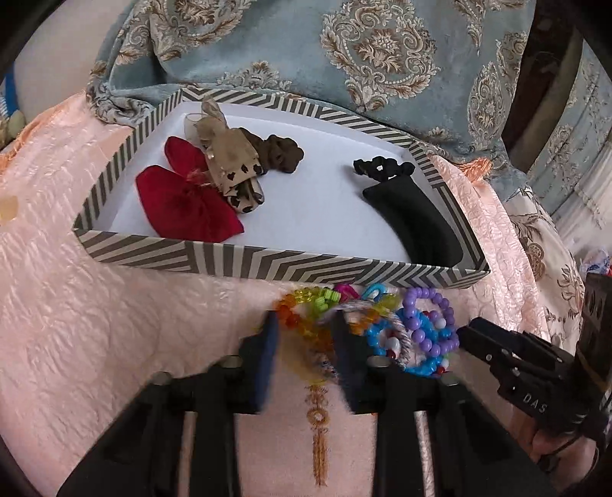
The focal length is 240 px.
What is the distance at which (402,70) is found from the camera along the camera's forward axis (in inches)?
10.96

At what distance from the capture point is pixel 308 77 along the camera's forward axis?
0.27 meters

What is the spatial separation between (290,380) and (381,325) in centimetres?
6.7

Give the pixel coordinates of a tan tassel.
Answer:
(319,440)

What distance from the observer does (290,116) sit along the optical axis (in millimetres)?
260

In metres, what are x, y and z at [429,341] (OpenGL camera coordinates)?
(0.083, -0.058, -0.136)

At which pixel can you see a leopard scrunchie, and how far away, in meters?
(233, 161), 0.141 meters

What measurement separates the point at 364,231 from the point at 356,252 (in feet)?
0.09

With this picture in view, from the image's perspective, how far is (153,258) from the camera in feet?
0.37

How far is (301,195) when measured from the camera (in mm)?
200

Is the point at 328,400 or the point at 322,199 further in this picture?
the point at 322,199

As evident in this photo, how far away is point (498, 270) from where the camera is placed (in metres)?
0.25

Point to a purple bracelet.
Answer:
[432, 302]

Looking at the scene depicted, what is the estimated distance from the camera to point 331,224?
7.54 inches

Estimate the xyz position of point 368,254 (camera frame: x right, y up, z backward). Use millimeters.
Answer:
(51, 2, -186)

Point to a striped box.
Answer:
(268, 264)

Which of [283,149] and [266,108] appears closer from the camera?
[283,149]

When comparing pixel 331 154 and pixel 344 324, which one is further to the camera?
pixel 331 154

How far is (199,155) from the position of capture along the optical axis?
161 millimetres

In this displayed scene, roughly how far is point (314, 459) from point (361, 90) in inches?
17.08

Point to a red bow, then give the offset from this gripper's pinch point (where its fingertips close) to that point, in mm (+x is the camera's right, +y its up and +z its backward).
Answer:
[180,199], offset (-73, 68, 10)

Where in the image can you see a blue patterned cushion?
[344, 50]

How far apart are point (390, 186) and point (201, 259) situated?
0.17 meters
